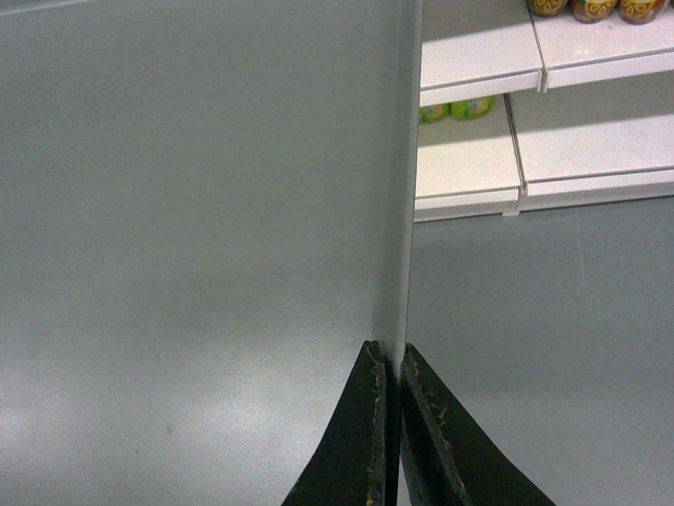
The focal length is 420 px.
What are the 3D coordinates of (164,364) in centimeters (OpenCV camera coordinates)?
(-5.0, 2.9, 11.6)

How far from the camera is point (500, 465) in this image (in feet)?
0.210

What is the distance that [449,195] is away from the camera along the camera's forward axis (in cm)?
98.8

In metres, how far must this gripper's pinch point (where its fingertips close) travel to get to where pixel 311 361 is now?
0.019

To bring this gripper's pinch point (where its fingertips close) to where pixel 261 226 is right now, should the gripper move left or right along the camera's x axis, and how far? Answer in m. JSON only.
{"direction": "left", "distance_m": 0.034}

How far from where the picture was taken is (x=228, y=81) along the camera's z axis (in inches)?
5.73

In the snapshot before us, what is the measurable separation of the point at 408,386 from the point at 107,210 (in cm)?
11.4

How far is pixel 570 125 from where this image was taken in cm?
91.3

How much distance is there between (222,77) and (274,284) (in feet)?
0.262

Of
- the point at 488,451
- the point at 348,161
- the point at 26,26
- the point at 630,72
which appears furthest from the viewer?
the point at 630,72

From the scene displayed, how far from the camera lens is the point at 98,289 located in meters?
0.128

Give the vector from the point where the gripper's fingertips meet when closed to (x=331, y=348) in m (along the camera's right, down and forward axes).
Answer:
(-0.013, 0.000, 0.007)

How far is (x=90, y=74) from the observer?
0.537ft

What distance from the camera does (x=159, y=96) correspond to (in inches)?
5.90

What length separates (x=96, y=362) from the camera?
0.120 metres

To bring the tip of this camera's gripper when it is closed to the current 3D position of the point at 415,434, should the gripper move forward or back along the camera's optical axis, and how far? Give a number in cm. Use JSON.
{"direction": "back", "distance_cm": 2.7}

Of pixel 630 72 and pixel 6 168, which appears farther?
pixel 630 72

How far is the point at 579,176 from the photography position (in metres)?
0.914

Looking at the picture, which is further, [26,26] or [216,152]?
[26,26]

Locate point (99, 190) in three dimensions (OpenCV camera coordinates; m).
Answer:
(-0.083, -0.024, 0.142)

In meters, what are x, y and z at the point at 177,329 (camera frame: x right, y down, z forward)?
(-0.047, 0.019, 0.119)

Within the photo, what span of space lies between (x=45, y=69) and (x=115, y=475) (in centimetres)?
16.3

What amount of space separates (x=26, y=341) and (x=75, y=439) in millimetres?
35

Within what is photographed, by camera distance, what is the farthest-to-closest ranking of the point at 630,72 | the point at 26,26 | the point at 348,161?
the point at 630,72
the point at 26,26
the point at 348,161

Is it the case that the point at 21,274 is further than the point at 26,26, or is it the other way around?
the point at 26,26

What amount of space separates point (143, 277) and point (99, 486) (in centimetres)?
5.9

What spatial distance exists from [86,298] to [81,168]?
1.97 inches
